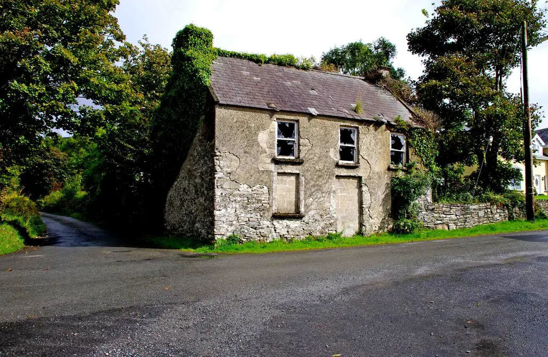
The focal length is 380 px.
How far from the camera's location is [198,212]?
15.4 meters

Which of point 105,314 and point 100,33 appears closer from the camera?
point 105,314

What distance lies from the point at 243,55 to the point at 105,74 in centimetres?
722

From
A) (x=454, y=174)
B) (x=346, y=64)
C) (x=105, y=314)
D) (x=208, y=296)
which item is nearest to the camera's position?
(x=105, y=314)

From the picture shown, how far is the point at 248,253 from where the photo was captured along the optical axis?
498 inches

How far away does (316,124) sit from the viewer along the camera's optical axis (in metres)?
16.5

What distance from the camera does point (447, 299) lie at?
6.35m

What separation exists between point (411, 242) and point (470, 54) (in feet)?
48.8

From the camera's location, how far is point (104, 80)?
1839 centimetres

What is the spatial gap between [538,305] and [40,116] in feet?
63.0

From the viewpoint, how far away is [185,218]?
1656 cm

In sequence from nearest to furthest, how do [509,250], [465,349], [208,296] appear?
[465,349]
[208,296]
[509,250]

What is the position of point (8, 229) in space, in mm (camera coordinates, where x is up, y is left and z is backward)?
(-2082, 10861, -15477)

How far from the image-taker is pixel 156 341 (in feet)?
15.1

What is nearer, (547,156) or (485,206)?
(485,206)

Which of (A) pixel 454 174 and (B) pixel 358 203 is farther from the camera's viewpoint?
(A) pixel 454 174

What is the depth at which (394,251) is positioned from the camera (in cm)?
1190

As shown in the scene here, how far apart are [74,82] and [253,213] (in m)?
10.2

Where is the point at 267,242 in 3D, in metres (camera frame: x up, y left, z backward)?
(-2.53, 0.24, -14.88)

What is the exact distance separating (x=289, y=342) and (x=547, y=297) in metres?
4.83

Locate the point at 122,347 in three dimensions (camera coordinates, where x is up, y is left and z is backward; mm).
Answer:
(-1963, 1755, -4387)

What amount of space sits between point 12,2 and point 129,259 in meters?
12.4

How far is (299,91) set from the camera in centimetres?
1788
